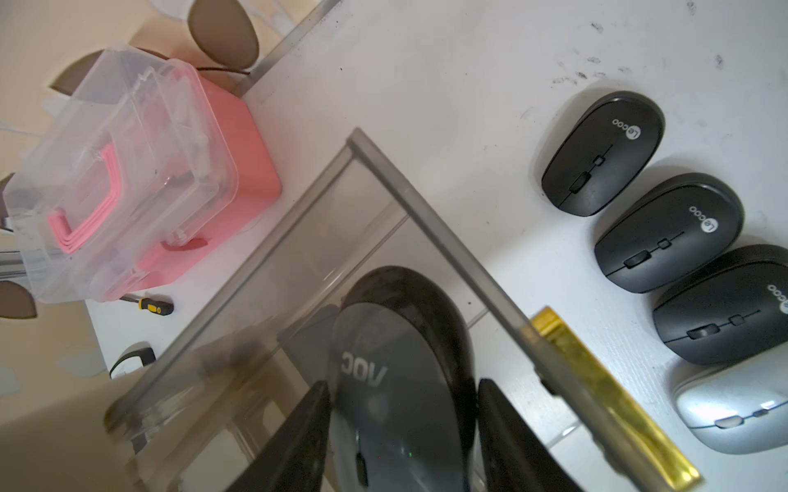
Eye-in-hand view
<question>Seen in this image, does the gripper lie right or left of the black mice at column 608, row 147? Answer in JSON.</question>
<answer>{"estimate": "left"}</answer>
<question>Straight-line distance from the fingertips of the gripper to the black mouse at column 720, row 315: greater than 0.6 m? Answer in JSON.</question>
<answer>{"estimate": false}</answer>
<question>Tell me whether the black mice needs to go down or up in the image to reach the black mouse. Answer in JSON.</question>
<answer>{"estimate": "down"}</answer>
